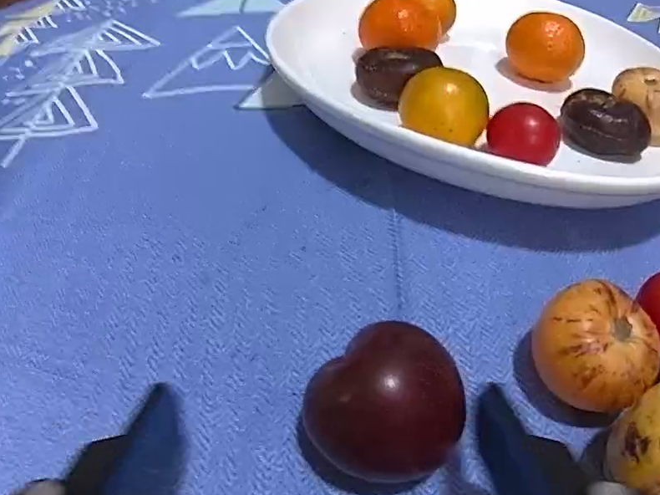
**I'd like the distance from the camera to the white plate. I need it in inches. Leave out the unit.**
10.5

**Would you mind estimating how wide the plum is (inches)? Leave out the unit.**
1.5

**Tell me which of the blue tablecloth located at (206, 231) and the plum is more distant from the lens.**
blue tablecloth

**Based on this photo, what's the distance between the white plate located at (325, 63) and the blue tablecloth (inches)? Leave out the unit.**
5.1

